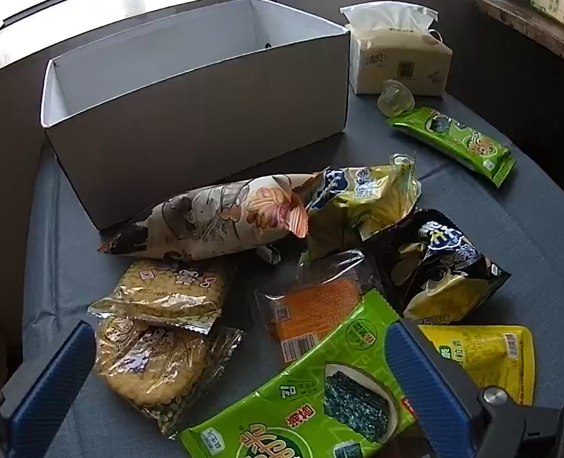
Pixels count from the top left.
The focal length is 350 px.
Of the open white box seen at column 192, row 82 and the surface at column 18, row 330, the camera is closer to the open white box seen at column 192, row 82.
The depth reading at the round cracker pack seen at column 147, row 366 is 20.0 cm.
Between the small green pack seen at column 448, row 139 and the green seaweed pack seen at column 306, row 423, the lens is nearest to the green seaweed pack.
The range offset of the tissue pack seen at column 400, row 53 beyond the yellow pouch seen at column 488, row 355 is 19.8 cm.
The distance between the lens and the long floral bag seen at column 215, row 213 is 21.5 cm.
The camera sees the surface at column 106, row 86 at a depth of 38.4 cm.
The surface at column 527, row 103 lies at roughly 86.6 cm from the camera.
